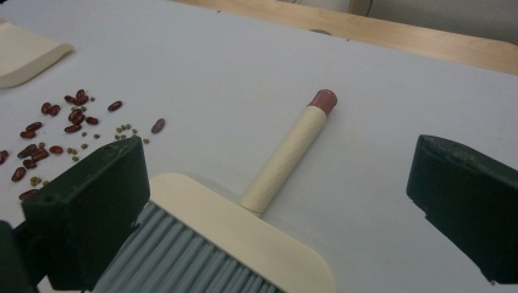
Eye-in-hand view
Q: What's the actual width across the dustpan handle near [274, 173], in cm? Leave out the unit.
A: 2.1
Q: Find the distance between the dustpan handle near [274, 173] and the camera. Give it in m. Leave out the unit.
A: 0.222
